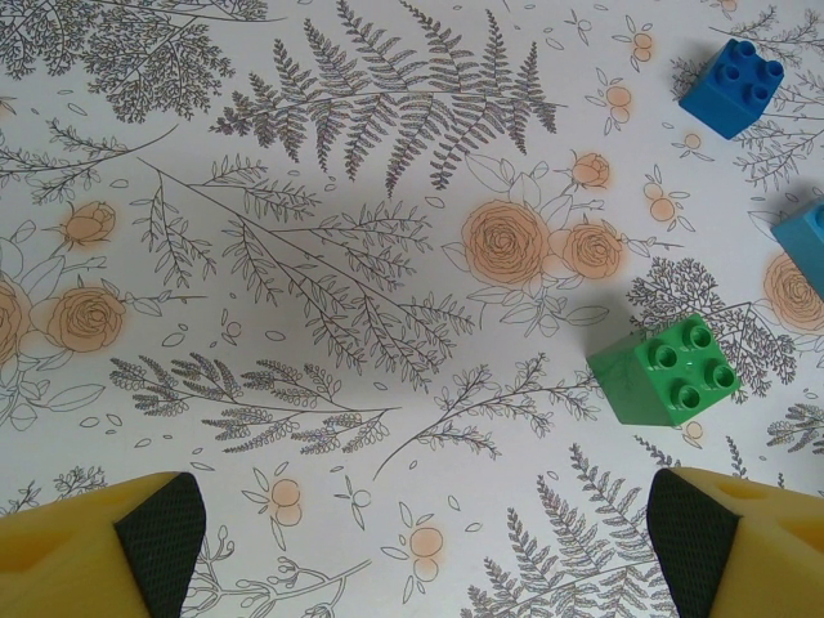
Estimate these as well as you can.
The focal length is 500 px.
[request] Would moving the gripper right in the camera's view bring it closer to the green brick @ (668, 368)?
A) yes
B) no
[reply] A
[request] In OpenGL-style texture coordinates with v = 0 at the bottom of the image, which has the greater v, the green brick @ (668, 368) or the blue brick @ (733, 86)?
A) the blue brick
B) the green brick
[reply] A
